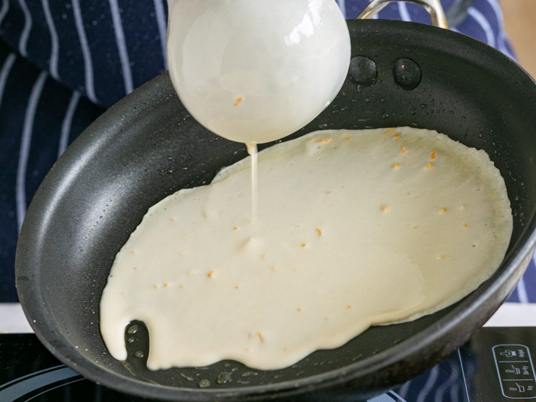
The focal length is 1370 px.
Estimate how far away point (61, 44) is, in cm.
87.9
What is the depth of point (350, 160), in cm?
73.4
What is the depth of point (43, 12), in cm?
87.0
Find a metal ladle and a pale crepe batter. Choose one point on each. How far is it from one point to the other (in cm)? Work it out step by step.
Metal ladle: at (237, 31), depth ≈ 63.1 cm
Pale crepe batter: at (308, 247), depth ≈ 69.0 cm
Gap across the image ≈ 10.8 cm
Depth gap = 69.0 - 63.1 = 5.9 cm
Straight-line distance = √(gap across the image² + depth gap²) = √(10.8² + 5.9²) = 12.3 cm
